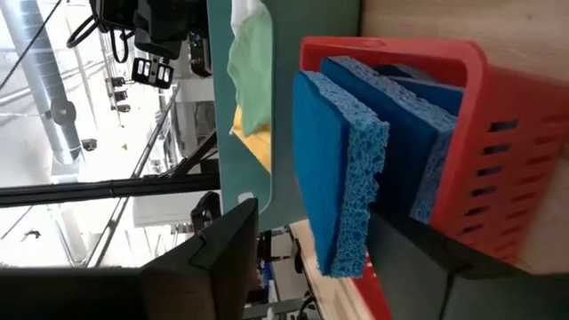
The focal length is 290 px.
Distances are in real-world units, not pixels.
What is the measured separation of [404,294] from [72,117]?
4.029 meters

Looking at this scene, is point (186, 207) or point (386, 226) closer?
point (386, 226)

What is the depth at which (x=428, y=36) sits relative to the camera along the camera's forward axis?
15.8 centimetres

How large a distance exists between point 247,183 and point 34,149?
4.006 meters

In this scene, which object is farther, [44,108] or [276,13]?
[44,108]

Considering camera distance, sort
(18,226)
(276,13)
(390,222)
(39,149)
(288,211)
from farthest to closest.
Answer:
(39,149) > (18,226) > (288,211) > (276,13) > (390,222)

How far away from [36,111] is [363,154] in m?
4.307

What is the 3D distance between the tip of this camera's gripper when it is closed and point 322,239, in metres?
0.013

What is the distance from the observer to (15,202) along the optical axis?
0.594 metres

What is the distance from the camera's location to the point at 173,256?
0.210ft

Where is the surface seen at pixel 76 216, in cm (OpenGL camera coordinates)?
(-256.7, -68.1, -354.1)

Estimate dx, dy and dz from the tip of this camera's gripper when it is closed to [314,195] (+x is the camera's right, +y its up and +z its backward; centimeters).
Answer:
(0.3, 0.4, -1.8)

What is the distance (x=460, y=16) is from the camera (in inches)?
5.35

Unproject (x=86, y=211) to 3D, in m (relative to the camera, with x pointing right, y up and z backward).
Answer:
(-2.454, -0.617, -3.556)

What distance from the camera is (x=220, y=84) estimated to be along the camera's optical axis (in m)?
0.377

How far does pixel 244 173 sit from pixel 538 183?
334mm

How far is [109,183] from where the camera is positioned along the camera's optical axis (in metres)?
0.643

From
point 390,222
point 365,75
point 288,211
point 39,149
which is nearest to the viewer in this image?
point 390,222

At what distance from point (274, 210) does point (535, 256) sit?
0.182m

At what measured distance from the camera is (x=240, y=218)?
8.6cm

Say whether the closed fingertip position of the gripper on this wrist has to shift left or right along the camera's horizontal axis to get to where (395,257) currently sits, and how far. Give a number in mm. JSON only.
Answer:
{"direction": "right", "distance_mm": 20}

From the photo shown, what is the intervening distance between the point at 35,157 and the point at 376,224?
4.256 m

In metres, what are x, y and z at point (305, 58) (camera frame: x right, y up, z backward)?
(0.014, 0.070, -0.195)

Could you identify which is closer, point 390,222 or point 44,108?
point 390,222

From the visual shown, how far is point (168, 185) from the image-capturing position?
66.5 cm

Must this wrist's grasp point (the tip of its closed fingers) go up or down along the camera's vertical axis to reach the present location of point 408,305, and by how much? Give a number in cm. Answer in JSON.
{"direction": "down", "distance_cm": 1.9}

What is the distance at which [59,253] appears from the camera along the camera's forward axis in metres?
3.495
